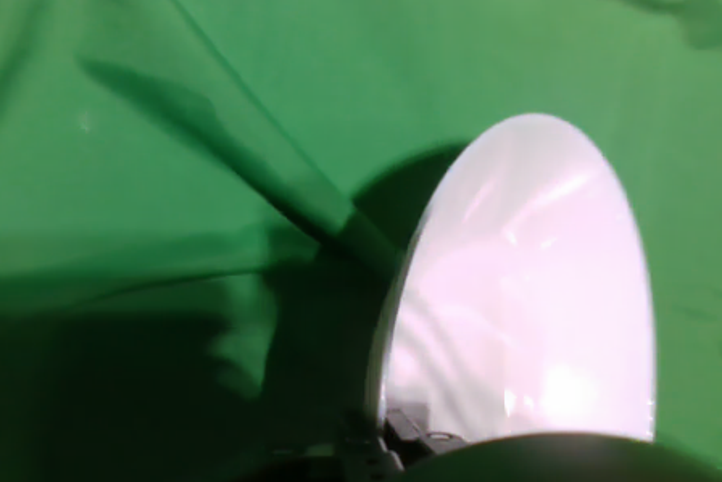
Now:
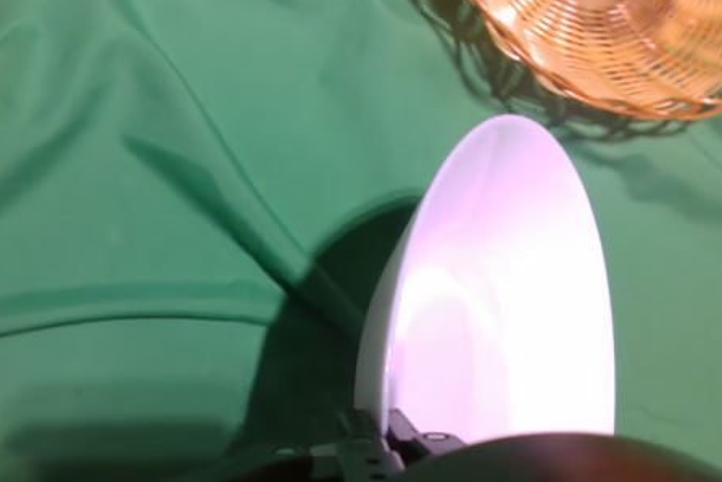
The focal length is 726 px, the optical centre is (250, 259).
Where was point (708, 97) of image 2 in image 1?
out of view
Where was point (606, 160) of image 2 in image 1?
[664, 4]
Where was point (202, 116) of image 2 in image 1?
[181, 22]
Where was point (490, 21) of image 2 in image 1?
out of view
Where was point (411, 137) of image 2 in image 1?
[441, 10]
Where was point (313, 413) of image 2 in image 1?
[359, 363]
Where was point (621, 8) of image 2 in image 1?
out of view
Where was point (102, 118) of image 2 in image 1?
[51, 42]
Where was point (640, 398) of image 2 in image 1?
[711, 281]
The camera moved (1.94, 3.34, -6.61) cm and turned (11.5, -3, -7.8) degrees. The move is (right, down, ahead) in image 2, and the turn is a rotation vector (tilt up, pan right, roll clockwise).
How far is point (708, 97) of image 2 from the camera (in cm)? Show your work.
Match in image 1: out of view, so can't triangulate
Estimated depth ≈ 37.7 cm
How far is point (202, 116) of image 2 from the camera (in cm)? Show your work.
Match in image 1: (181, 22)
Lens distortion: small
Without the rotation = (181, 22) rotated by (-11.5, 3, 7.8) degrees = (243, 171)
Shift in y = 171 − 116 = 55 px
Pixels from centre = 171 − 259 = -88 px
Depth = (focal length × move down − pixels from centre × move ahead) / shift = (726 × 3.34 − (-88) × (-6.61)) / 55 = (2424.84 − 581.68) / 55 = 1843.16 / 55 = 33.5 cm
